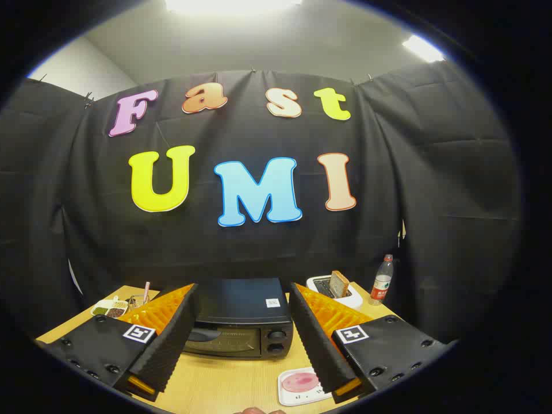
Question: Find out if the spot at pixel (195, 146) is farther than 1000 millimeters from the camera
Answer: No.

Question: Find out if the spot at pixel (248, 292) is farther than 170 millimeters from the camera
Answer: Yes.

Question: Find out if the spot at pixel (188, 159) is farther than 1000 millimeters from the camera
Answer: No.

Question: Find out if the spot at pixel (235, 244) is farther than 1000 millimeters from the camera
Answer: No.

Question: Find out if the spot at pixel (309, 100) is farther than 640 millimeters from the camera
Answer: Yes.

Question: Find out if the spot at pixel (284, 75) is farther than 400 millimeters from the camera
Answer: Yes.

